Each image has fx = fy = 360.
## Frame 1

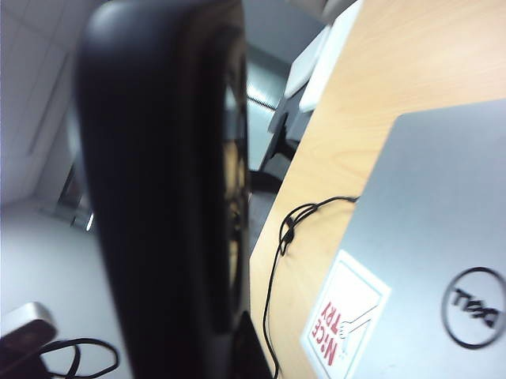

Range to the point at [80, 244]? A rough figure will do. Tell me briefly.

The point at [80, 244] is at a depth of 14 feet.

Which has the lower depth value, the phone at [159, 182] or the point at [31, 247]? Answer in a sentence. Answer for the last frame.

Of the point at [31, 247] and the phone at [159, 182], the one nearer the lens is the phone at [159, 182].

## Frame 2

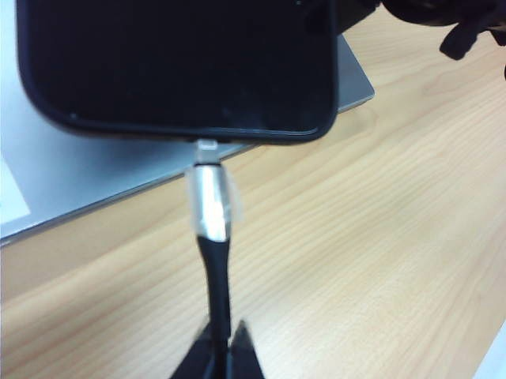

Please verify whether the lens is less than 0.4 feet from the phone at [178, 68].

Yes.

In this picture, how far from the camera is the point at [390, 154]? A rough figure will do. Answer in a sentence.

The distance between the lens and the point at [390, 154] is 1 foot.

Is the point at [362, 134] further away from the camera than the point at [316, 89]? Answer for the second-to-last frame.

No.

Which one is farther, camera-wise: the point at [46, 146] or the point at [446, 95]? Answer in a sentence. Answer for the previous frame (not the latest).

Between the point at [446, 95] and the point at [46, 146], the one that lies farther from the camera is the point at [46, 146].

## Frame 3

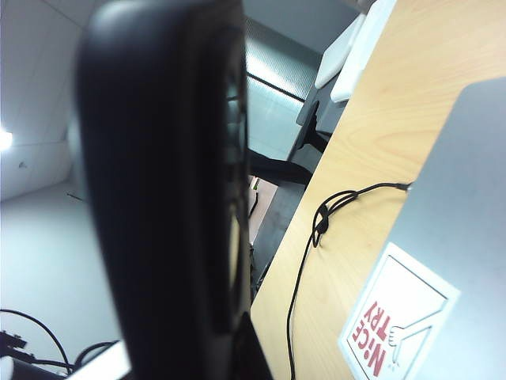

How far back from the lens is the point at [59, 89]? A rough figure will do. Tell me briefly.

The depth at the point at [59, 89] is 13 feet.

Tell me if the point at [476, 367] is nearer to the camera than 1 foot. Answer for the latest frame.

Yes.

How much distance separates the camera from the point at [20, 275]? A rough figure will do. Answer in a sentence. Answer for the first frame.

The point at [20, 275] appears at a camera distance of 11 feet.

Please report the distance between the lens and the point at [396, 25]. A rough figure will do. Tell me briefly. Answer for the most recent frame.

The depth of the point at [396, 25] is 2 feet.

